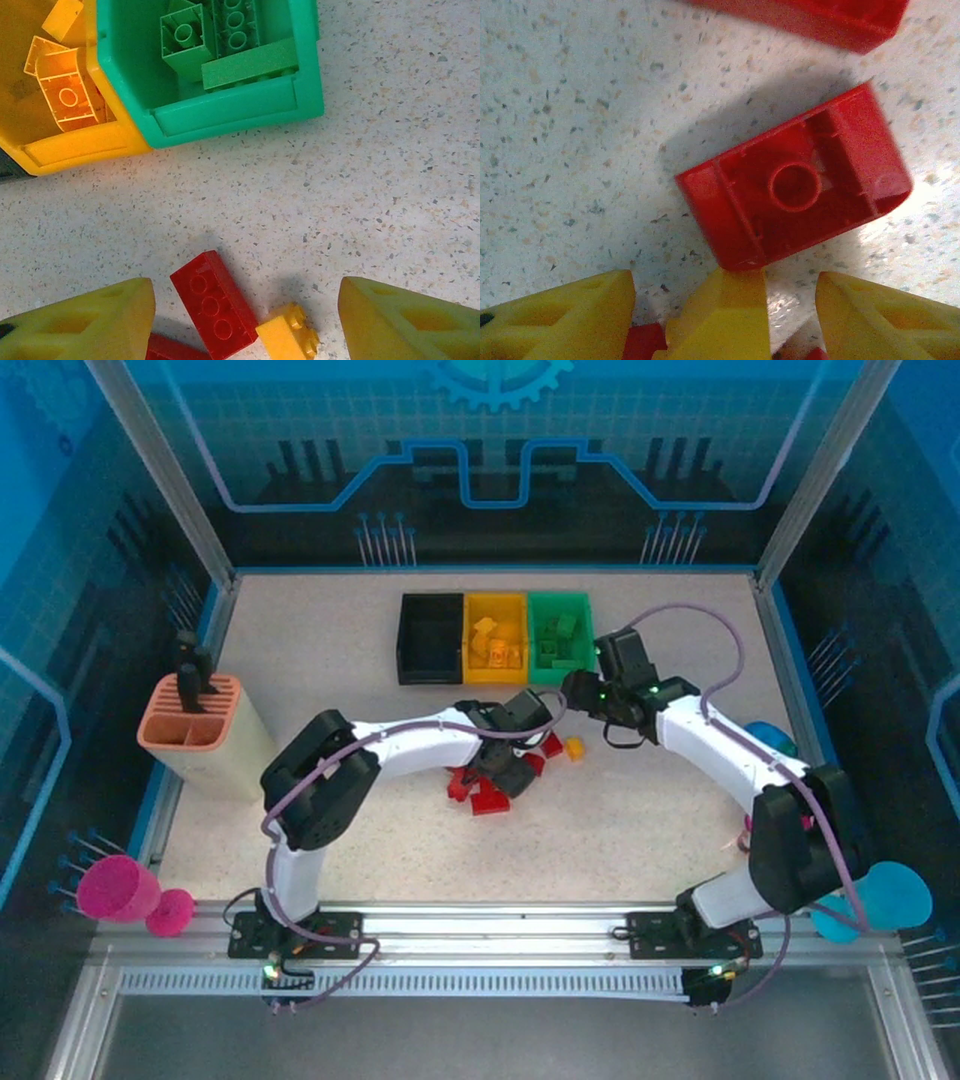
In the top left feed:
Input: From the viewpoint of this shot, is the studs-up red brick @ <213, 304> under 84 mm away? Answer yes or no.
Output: no
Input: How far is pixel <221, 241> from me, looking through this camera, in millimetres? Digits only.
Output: 219
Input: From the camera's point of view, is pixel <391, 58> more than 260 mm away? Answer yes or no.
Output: no
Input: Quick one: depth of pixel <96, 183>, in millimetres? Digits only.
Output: 266
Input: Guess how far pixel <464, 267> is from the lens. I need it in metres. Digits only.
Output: 0.17
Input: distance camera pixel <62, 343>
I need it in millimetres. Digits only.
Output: 57
